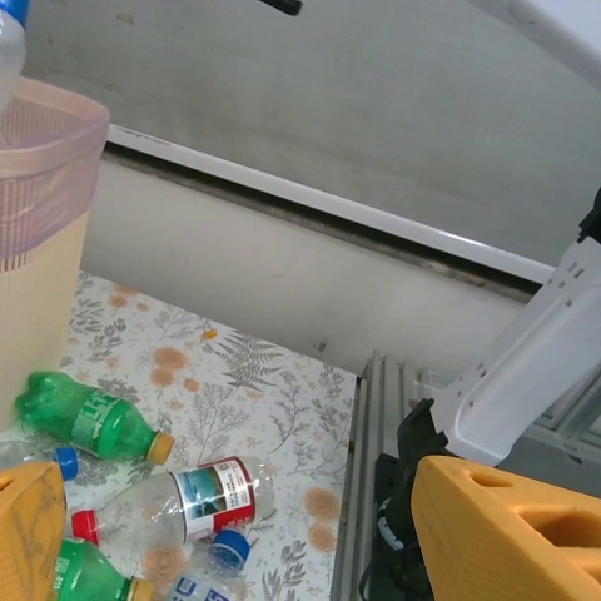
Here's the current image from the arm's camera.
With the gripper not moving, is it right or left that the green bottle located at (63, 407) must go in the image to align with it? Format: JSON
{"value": "right"}
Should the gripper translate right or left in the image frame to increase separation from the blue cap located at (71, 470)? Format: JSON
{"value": "right"}
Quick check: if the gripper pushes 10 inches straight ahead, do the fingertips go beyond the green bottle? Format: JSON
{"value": false}
